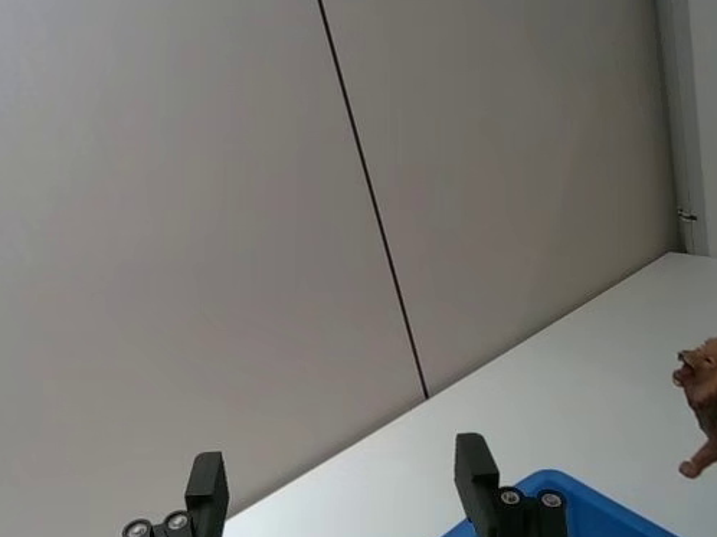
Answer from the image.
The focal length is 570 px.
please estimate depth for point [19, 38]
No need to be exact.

It's 15 inches away.

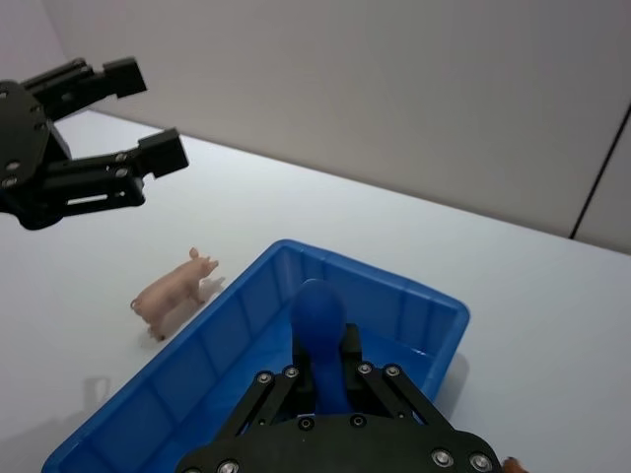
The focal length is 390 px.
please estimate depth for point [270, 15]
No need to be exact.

It's 20 inches away.

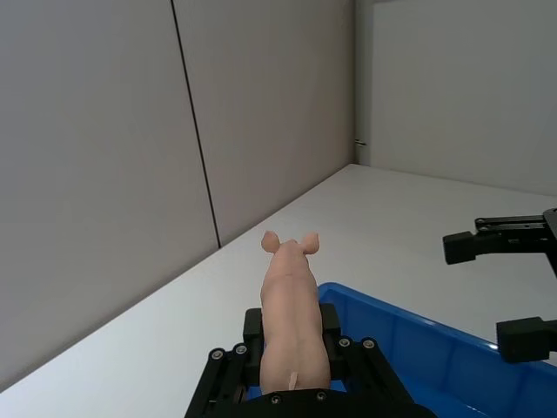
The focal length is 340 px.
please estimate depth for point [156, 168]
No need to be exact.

It's 16 inches away.

